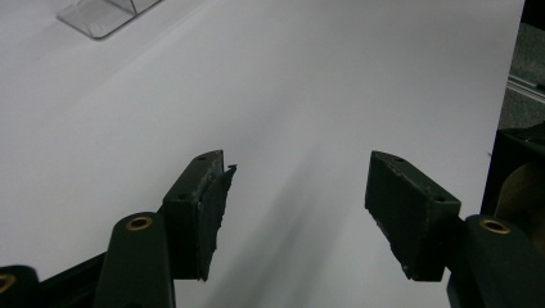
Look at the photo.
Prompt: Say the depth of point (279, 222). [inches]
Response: I'd estimate 6.6 inches.

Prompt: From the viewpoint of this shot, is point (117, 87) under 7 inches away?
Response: no

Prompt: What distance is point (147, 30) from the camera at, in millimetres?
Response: The camera is 244 millimetres from point (147, 30).

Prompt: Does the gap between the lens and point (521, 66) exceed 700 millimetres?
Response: yes

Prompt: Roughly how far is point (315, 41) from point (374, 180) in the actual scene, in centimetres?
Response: About 19.1 centimetres, straight-line.

